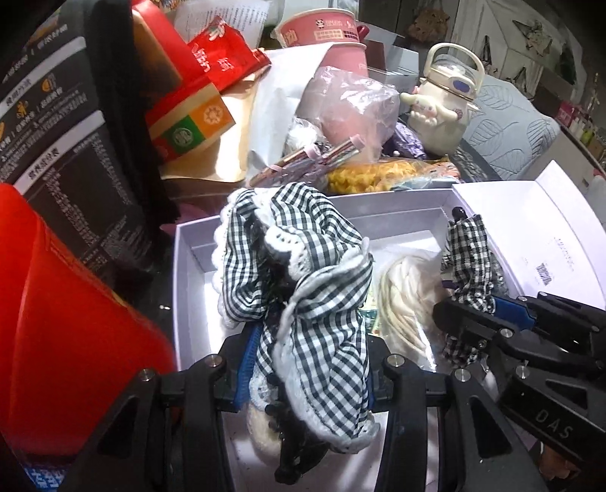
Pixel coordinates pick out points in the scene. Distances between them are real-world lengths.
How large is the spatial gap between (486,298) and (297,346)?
111 mm

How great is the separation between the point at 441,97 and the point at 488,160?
0.266 metres

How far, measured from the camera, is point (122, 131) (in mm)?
87

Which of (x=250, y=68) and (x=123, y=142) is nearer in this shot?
(x=123, y=142)

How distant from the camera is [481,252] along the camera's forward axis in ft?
0.327

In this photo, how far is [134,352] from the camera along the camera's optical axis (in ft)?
0.269

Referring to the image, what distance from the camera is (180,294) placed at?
110 mm

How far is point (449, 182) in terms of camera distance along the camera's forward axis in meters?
0.175

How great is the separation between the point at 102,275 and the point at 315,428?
150 mm

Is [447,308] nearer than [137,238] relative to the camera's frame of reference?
Yes

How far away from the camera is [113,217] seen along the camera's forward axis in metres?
0.106

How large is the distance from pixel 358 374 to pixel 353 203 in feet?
0.381

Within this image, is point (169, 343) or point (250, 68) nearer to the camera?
point (169, 343)

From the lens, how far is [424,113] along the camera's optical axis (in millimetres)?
255

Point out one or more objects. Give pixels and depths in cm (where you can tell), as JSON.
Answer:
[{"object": "open white box", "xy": [189, 265], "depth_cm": 13.8}, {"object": "lace-trimmed gingham scrunchie", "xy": [303, 303]}]

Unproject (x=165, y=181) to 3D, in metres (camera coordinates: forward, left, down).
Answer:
(0.136, 0.095, -0.052)

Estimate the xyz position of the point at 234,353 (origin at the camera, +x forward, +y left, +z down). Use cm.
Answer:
(7.5, 2.4, 3.5)

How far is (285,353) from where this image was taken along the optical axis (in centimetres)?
6.2
